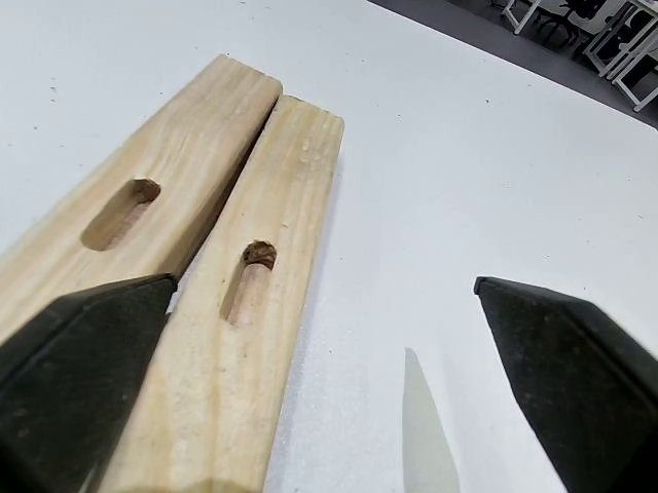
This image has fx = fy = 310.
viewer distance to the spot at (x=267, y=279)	100 millimeters
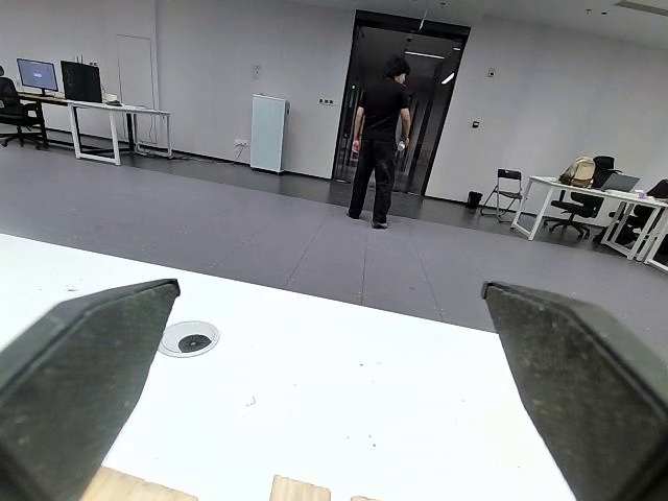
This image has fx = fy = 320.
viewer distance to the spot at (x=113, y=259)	457 millimeters
